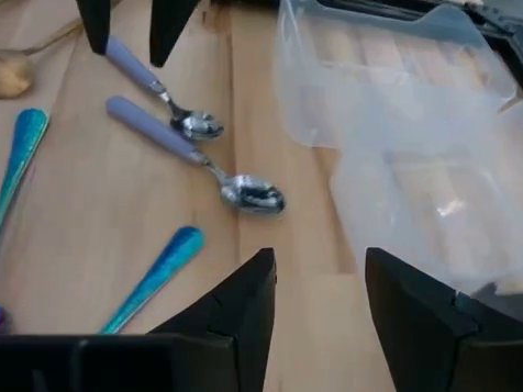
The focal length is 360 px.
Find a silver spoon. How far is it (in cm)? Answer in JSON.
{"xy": [248, 192], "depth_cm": 25.9}
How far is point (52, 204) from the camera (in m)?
0.230
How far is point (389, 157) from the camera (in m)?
0.333
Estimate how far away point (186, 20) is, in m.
0.221
